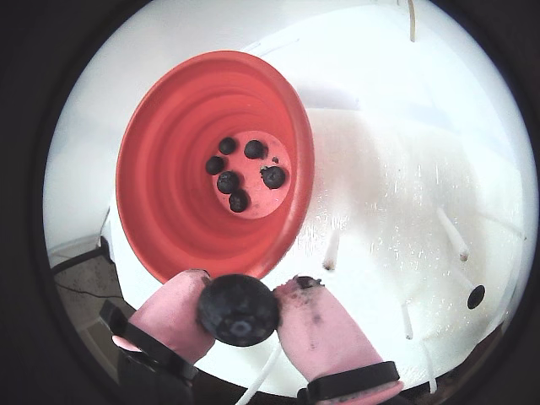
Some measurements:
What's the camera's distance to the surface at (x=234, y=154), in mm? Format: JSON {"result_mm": 230}
